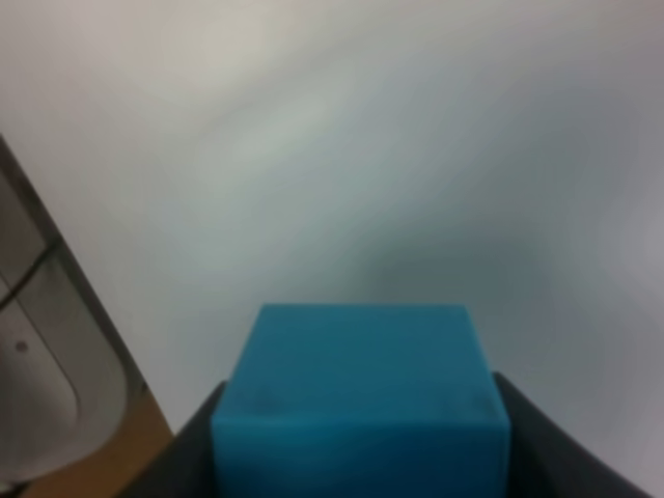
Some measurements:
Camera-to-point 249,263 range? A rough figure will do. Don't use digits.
twenty-one centimetres
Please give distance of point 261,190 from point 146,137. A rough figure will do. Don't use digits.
four centimetres
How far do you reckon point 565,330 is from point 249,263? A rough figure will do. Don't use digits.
eleven centimetres
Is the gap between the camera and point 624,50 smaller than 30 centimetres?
yes
